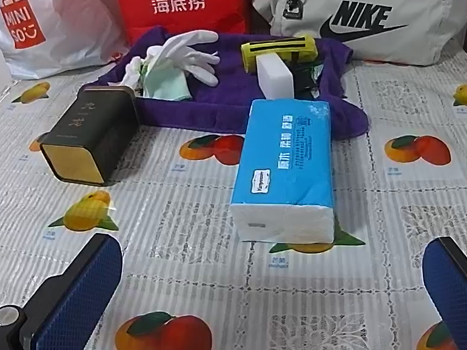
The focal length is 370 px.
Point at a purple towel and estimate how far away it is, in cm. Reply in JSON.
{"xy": [219, 110], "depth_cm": 45.8}
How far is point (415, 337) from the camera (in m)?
0.255
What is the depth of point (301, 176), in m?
0.329
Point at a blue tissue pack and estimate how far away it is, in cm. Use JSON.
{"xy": [283, 184], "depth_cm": 32.3}
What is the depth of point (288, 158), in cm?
34.7
